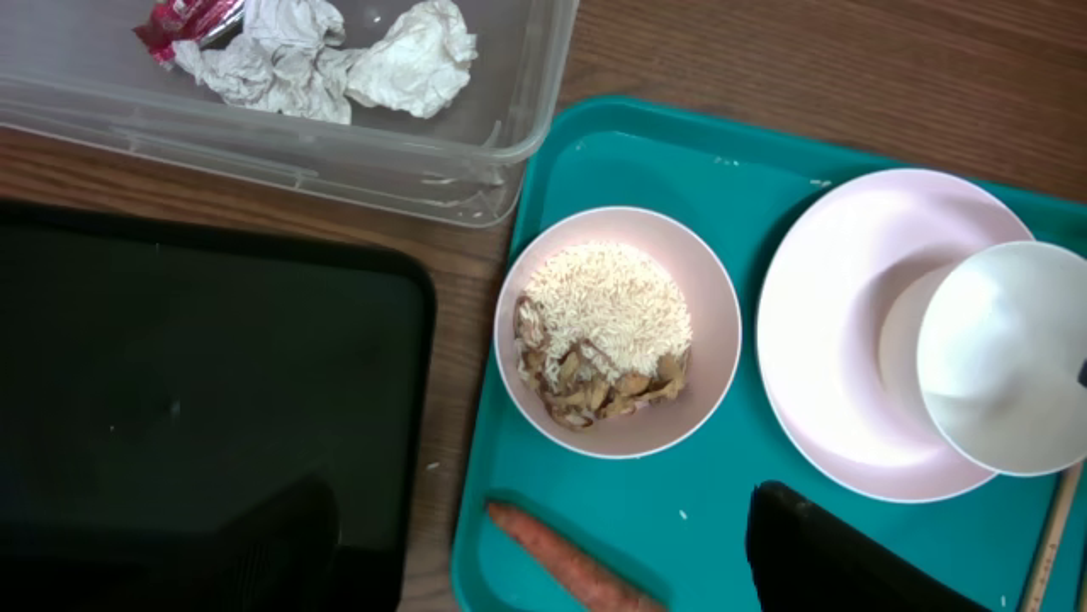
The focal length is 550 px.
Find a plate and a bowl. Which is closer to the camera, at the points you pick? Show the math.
Plate: at (904, 221), depth: about 32.6 cm
Bowl: at (632, 436), depth: about 27.8 cm
Compare the depths: 27.8 < 32.6
Closer to the camera: bowl
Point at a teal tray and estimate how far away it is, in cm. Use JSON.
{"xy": [719, 172], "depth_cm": 31.9}
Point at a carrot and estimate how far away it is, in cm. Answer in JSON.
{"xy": [595, 585], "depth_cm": 28.6}
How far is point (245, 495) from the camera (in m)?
0.29
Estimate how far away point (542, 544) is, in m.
0.29
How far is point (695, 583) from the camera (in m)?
0.31
